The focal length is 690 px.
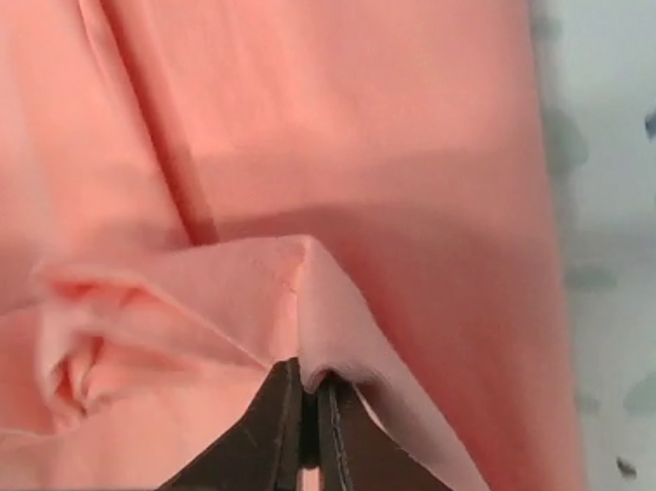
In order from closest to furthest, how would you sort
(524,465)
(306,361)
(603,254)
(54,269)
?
(306,361)
(603,254)
(524,465)
(54,269)

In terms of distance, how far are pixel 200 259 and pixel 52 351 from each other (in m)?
0.068

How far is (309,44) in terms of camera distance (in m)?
0.163

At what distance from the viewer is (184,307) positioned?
0.176m

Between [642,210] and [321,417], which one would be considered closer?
[321,417]

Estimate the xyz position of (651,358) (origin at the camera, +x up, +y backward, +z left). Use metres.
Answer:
(-0.027, -0.163, -0.078)

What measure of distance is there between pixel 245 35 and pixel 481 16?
57 millimetres

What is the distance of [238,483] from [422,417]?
0.076 metres

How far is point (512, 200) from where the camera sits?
0.521 feet

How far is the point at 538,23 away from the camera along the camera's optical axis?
0.478 ft

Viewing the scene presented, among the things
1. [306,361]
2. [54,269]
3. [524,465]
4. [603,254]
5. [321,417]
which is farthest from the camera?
[54,269]

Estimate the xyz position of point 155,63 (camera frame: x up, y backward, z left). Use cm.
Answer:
(4.8, -18.4, 4.6)

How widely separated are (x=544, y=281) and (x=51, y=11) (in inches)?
5.91

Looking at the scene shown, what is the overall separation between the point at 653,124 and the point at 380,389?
0.259 ft

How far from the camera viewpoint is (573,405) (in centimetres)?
17.4

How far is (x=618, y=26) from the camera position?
0.140 m

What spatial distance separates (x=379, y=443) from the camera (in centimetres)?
9.6

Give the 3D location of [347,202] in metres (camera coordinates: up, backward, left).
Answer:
(0.011, -0.174, -0.005)

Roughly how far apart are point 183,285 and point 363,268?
4.7cm

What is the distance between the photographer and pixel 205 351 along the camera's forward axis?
0.187 meters

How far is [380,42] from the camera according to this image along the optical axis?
15.7 centimetres

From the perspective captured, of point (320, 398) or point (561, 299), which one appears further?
point (561, 299)

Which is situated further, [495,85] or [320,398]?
[495,85]
